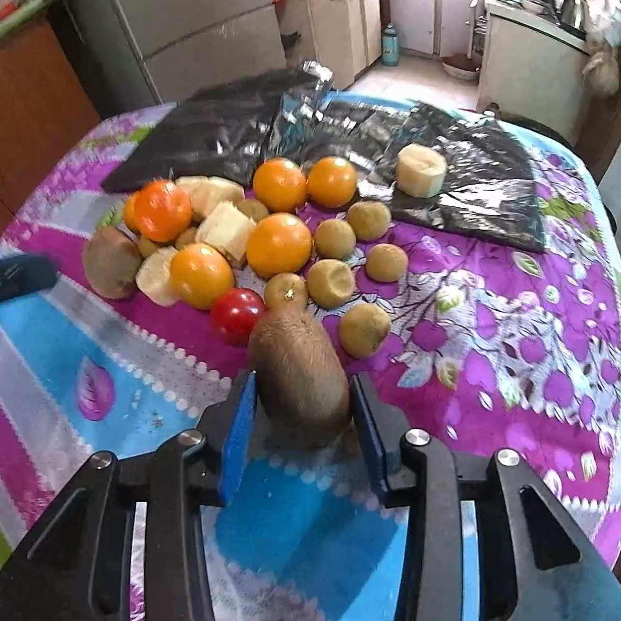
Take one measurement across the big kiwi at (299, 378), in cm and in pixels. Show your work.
Actual size ≈ 5.9 cm
Endpoints: (272, 309), (325, 444)
Apparent size = √((325 - 272)² + (444 - 309)²) = 145 px
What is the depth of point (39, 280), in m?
0.11
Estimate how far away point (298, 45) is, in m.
1.14
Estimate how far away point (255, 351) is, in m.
0.12
